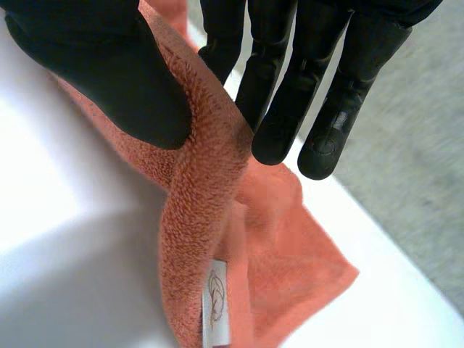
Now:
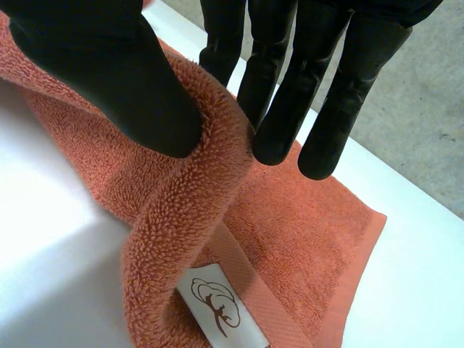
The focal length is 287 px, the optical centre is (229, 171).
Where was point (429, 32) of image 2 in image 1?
[429, 106]
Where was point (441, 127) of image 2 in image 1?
[426, 195]
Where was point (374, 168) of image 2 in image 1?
[359, 221]
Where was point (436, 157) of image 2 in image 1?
[418, 221]
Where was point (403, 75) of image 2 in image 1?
[400, 139]
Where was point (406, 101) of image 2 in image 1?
[399, 164]
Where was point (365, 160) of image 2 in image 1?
[351, 212]
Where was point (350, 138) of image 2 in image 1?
[342, 187]
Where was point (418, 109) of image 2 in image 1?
[409, 173]
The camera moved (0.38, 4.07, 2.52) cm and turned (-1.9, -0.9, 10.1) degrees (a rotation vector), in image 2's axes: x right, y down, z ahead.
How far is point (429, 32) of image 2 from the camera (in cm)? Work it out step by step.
Match in image 1: (429, 106)
Lens distortion: small
With the camera's turn undone = (429, 106) rotated by (1.9, 0.9, -10.1) degrees = (422, 60)
Disparity in y = 60 - 32 = 28 px
Pixels from centre = 60 - 171 = -111 px
Depth = (focal length · move down - pixels from centre · move ahead) / disparity = (287 · 4.07 - (-111) · 2.52) / 28 = (1168.09 - (-279.72)) / 28 = 1447.81 / 28 = 51.7 cm
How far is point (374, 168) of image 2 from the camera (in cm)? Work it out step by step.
Match in image 1: (359, 221)
Lens distortion: small
With the camera's turn undone = (359, 221) rotated by (1.9, 0.9, -10.1) degrees = (370, 188)
Disparity in y = 188 - 168 = 20 px
Pixels from centre = 188 - 171 = 17 px
Depth = (focal length · move down - pixels from centre · move ahead) / disparity = (287 · 4.07 - 17 · 2.52) / 20 = (1168.09 - 42.84) / 20 = 1125.25 / 20 = 56.3 cm
